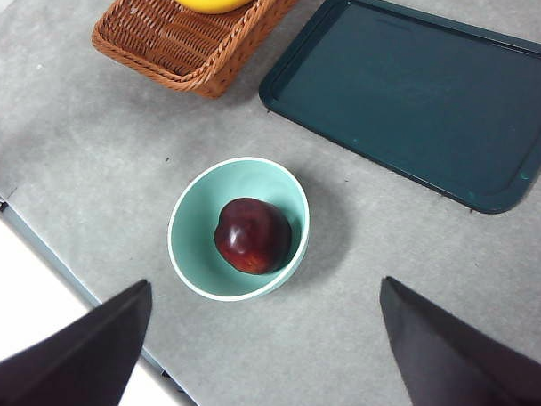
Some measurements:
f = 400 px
(1) Is a small leftward camera yaw a good way to centre the tray @ (433, 97)?
Solution: no
(2) If a grasp were aimed at the exact centre of this view, on which side of the gripper would the tray @ (433, 97) be, right or left?
Solution: right
